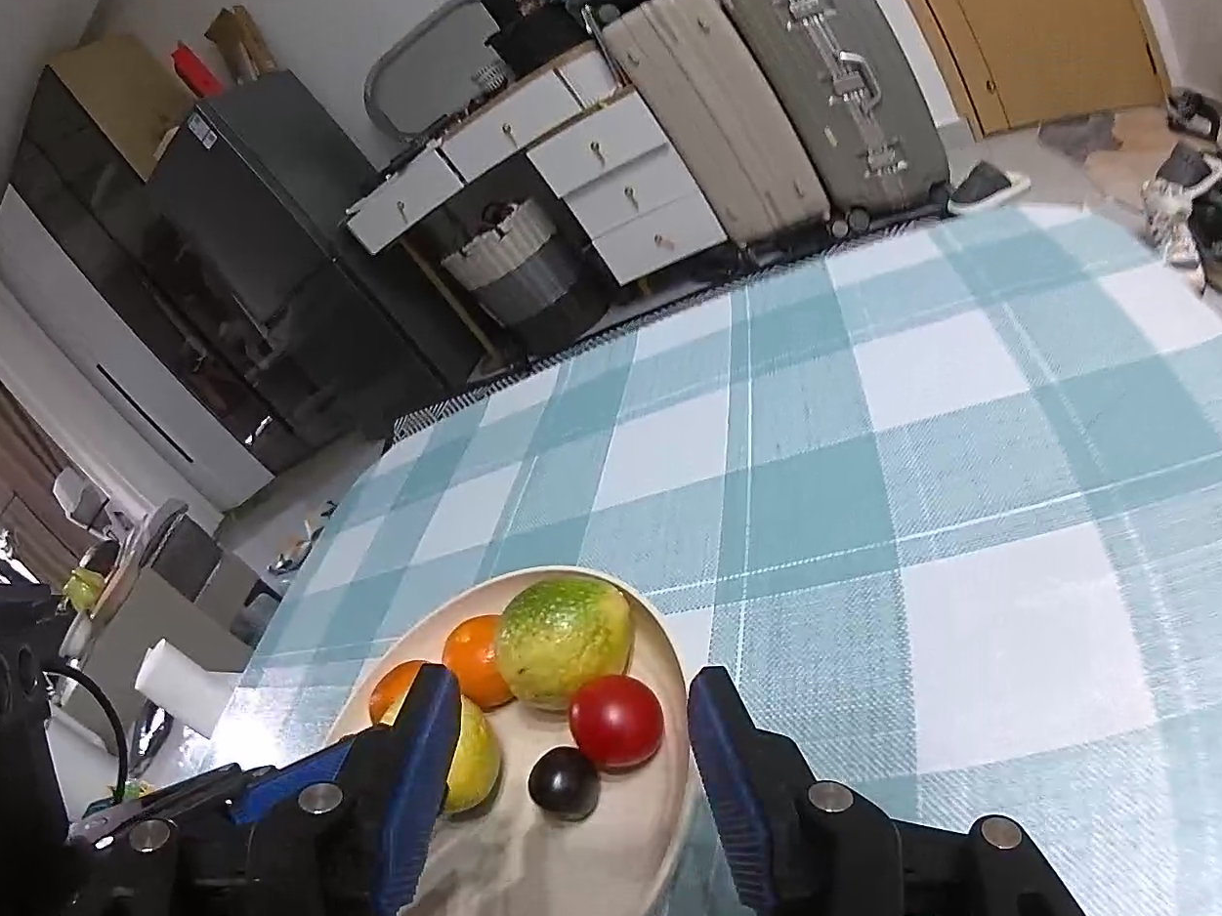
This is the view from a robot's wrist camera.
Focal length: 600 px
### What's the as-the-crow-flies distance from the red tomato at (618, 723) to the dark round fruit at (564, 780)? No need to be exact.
3 cm

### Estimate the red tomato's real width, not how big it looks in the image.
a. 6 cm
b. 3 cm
b. 3 cm

